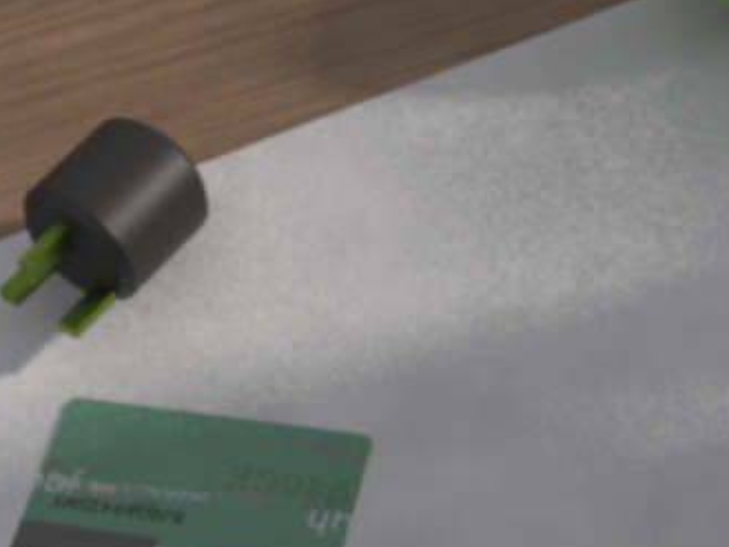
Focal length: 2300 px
Q: Tell me how far into the scene the card at <193, 499> sits, measured from the camera.
Options: 60.4 centimeters | 106.6 centimeters | 34.2 centimeters
A: 60.4 centimeters
Q: Depth of the plug at <109, 218> from the viewer?
Options: 23.2 centimeters | 38.1 centimeters | 14.2 centimeters | 62.6 centimeters
A: 62.6 centimeters
Q: Is the point at <43, 275> located more distant from the camera compared to the point at <56, 40>?
Options: Yes | No
A: No
Q: What's the camera's distance to the point at <430, 401>?
Options: 61.9 centimeters | 38.0 centimeters | 164.7 centimeters | 101.0 centimeters
A: 61.9 centimeters
Q: Can you tell how far the point at <302, 539> is from the camera?
Options: 13.1 centimeters | 27.8 centimeters | 125.9 centimeters | 59.2 centimeters
A: 59.2 centimeters
Q: Estimate how far from the lens the point at <180, 517> is.
Options: 89.3 centimeters | 60.0 centimeters
A: 60.0 centimeters
